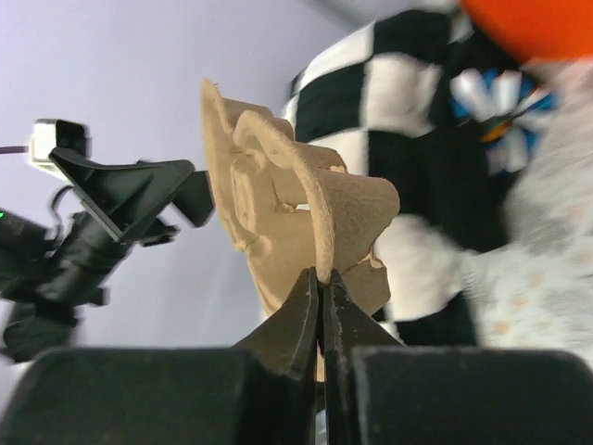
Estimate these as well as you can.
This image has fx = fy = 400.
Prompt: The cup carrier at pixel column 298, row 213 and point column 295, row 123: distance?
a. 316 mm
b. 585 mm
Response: b.

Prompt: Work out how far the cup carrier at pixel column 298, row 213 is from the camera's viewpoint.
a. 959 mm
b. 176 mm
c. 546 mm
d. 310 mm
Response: b.

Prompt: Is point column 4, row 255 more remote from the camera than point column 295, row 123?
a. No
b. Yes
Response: a.

